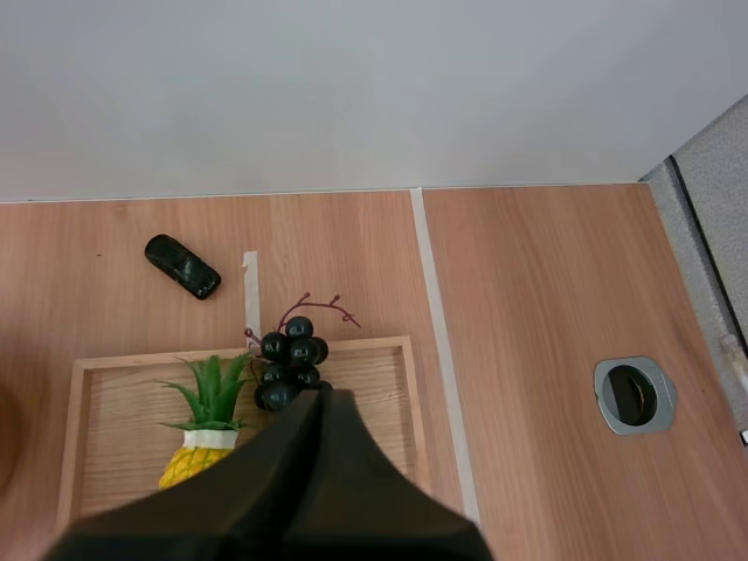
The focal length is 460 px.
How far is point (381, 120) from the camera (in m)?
0.357
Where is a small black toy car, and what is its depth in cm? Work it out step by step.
Position in the image: (184, 268)
Edge pixels: (150, 241), (215, 290)
Span in pixels = √((215 − 150)² + (290 − 241)²) = 81 px
Actual span ≈ 6.9 cm
Distance = focal length × actual span / span in pixels = 460 × 6.9 / 81 = 39.2 cm
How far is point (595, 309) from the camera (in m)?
0.442
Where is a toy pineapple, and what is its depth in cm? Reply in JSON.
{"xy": [199, 450], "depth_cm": 30.0}
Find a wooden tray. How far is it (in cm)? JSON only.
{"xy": [105, 396], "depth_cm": 34.8}
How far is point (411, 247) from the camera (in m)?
0.437
